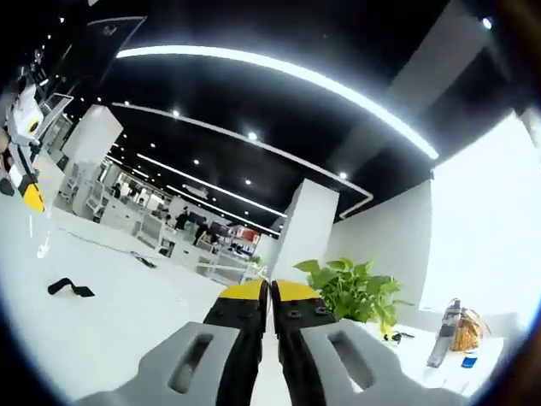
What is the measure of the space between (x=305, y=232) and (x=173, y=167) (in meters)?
3.789

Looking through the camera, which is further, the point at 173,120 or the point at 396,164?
the point at 173,120

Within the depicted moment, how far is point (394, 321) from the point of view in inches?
16.66

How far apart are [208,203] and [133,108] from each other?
3.118m

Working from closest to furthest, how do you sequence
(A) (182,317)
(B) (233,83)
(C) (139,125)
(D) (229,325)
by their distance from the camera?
(D) (229,325)
(A) (182,317)
(B) (233,83)
(C) (139,125)

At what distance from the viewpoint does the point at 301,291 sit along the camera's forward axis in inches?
3.69

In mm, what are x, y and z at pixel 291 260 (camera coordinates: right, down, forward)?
(324, 868, 2638)

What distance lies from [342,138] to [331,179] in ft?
3.065

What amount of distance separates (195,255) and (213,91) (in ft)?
7.936

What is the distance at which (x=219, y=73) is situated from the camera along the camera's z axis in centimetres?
192.6

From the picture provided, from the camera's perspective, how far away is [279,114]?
225.4 centimetres

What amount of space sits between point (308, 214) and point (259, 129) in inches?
61.22

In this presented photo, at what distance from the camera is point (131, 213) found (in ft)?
7.554

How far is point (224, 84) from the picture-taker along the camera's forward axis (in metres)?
2.062

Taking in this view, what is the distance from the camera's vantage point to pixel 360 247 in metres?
2.855

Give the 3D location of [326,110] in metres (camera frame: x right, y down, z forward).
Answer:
(0.677, -1.123, 1.928)

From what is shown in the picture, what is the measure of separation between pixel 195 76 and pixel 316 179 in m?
2.669

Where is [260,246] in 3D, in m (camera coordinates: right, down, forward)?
(-0.247, 1.051, 4.278)

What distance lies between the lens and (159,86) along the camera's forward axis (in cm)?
231.4

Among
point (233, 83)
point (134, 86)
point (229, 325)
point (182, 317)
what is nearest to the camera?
point (229, 325)

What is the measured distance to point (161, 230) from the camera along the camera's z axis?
219.6 centimetres

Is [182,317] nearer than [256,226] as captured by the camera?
Yes

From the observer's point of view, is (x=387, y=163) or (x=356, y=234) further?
(x=356, y=234)
